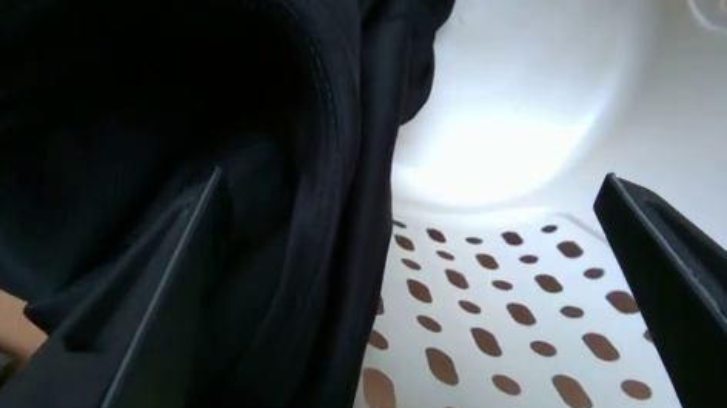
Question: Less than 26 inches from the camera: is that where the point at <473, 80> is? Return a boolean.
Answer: True

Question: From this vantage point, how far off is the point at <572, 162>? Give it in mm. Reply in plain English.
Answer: The point at <572, 162> sits 427 millimetres from the camera.

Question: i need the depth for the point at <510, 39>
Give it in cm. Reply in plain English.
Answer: In this image, the depth of the point at <510, 39> is roughly 41.8 centimetres.

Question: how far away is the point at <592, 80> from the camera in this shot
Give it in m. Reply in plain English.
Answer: Relative to the camera, the point at <592, 80> sits at a depth of 0.432 metres.

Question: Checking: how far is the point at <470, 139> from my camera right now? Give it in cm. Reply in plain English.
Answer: The point at <470, 139> sits 41.8 centimetres from the camera.

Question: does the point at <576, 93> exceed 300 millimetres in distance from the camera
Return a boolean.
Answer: True

